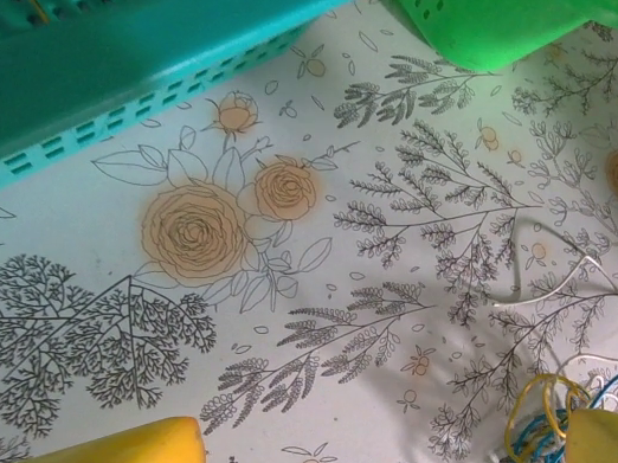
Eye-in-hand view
In this wrist-camera shot, is the green basket @ <527, 20> to the right or the left of the teal basket @ <134, 66>?
right
If the gripper picked up the teal basket @ <134, 66>, would it bring it closer to the camera or farther from the camera to place it at the green basket @ <527, 20>?
farther
